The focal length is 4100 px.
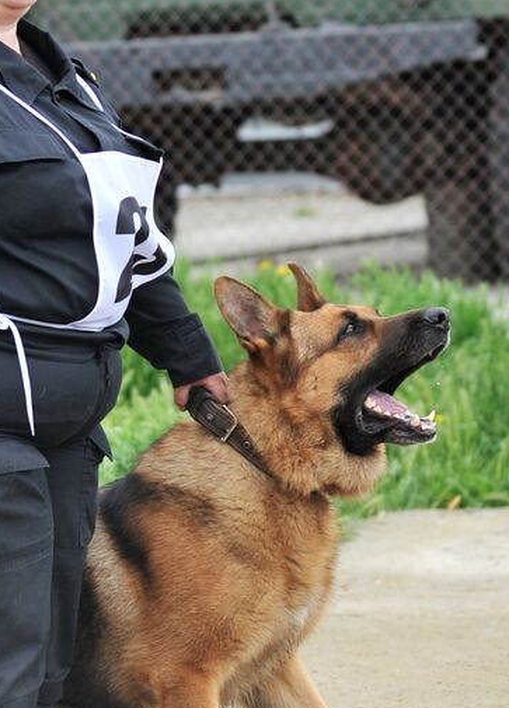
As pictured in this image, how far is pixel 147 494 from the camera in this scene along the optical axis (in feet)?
26.7

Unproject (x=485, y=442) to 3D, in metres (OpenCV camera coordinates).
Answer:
(0.82, 0.31, 14.57)

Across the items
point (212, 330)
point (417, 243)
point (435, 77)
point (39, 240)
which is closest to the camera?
point (39, 240)

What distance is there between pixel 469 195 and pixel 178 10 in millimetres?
1728

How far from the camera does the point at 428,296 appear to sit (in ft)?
53.5

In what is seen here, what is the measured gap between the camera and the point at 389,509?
14.0 metres

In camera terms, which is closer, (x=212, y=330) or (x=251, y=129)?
(x=212, y=330)

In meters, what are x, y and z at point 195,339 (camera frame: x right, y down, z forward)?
(-0.12, -0.03, 8.14)

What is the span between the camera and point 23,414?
23.7 feet

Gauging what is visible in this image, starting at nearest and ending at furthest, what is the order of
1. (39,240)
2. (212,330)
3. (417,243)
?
(39,240) < (212,330) < (417,243)

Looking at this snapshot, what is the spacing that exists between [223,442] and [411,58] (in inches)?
459

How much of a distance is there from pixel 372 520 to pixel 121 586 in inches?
227

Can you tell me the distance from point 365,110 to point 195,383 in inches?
478

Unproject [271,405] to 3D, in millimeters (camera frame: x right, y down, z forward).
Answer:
(34, 103, 8163)

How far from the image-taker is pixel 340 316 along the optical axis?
809 cm

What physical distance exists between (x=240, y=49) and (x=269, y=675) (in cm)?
1184

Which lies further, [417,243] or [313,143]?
[417,243]

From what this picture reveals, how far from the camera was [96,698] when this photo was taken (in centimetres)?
795

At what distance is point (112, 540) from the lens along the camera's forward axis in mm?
8201

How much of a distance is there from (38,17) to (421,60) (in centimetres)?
218

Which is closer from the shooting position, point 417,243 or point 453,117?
point 453,117

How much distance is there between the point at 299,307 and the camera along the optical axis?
8415 millimetres

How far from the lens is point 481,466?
14.4 m
